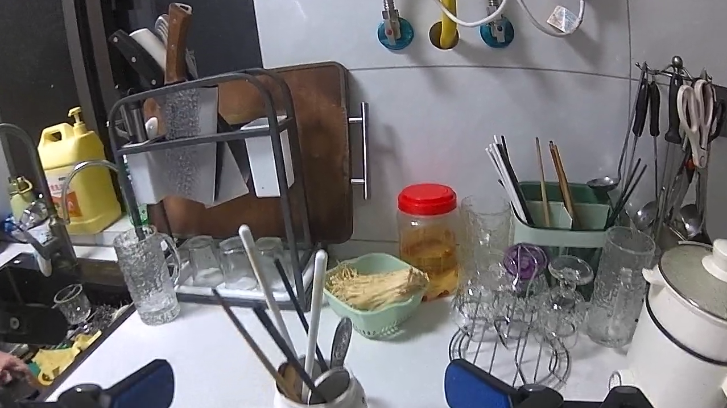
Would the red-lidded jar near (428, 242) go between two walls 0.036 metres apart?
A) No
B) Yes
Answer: A)
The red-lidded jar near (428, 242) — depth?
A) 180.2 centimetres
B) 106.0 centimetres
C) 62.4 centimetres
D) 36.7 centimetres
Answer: C)
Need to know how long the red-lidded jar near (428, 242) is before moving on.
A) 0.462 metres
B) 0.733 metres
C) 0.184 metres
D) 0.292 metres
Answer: C)
